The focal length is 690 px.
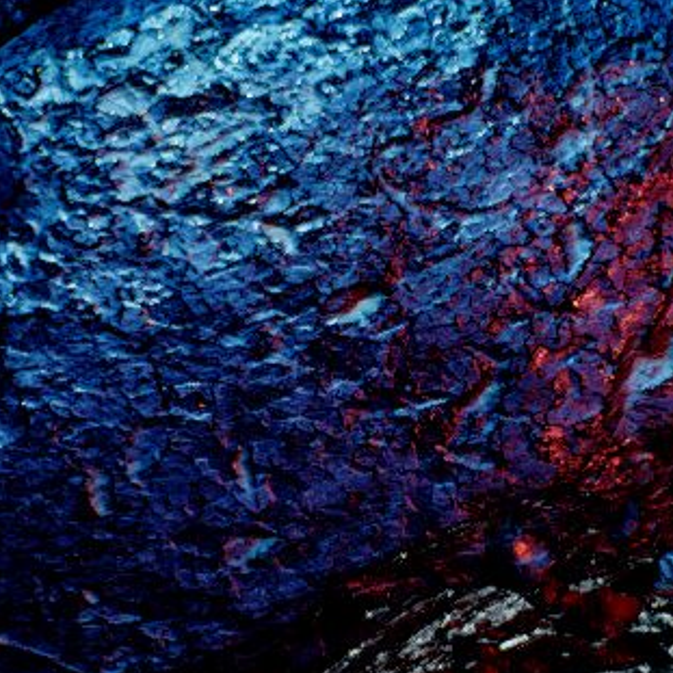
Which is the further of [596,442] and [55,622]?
[55,622]

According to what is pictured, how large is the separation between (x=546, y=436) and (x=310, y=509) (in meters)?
0.65

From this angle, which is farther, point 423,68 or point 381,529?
point 381,529

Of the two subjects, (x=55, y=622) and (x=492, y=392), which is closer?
(x=492, y=392)

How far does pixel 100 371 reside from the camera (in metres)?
1.77

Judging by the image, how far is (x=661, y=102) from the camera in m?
1.55

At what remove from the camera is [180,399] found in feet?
5.81

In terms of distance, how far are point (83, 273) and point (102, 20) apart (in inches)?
21.0

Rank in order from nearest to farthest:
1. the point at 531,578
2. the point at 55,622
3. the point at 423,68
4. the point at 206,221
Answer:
the point at 423,68
the point at 206,221
the point at 531,578
the point at 55,622

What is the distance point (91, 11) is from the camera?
1.69 metres

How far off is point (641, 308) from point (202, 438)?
3.78 ft

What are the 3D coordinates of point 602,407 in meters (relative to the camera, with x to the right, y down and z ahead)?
(0.70, 0.19, 1.71)

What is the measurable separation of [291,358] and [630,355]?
0.87m

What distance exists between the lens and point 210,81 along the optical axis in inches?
63.1

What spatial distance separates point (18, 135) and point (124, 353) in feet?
1.65

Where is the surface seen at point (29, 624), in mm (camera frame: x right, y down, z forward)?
(-806, 781, 1927)

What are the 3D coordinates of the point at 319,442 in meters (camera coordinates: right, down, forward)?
(-0.04, 0.28, 1.78)

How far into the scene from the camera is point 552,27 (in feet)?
5.01

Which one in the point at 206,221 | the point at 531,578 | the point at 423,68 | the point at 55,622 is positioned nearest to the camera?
the point at 423,68

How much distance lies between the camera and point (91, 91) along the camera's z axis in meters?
1.61

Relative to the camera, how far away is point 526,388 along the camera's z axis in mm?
1709

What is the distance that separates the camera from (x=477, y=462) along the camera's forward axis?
176cm

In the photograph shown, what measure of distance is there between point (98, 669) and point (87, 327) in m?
0.96
